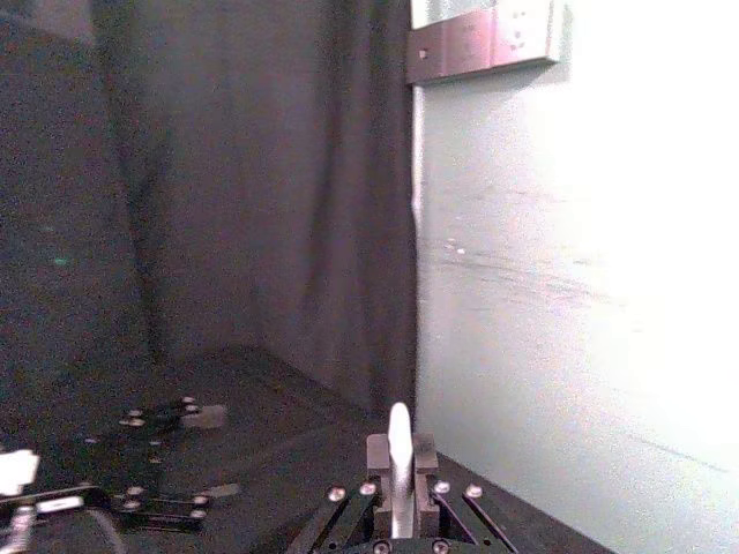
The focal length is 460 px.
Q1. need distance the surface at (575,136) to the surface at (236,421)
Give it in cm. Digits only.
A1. 61.6

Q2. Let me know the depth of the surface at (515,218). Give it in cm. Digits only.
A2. 73.8

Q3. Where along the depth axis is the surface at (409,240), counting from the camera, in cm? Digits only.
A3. 86.1

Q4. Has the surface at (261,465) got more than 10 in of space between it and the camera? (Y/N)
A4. Y

